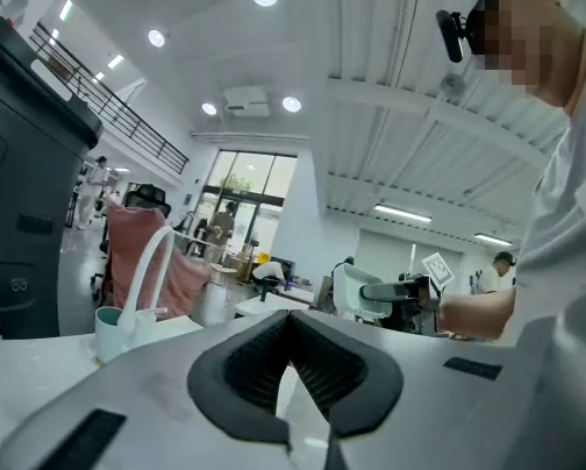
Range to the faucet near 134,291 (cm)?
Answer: 19.9 cm
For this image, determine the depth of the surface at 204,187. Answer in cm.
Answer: 580.2 cm
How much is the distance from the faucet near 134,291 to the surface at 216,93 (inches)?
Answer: 262.5 in
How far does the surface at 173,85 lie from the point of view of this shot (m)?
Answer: 3.776 m
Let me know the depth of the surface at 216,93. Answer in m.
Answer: 4.411 m
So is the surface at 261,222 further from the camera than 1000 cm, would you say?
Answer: no
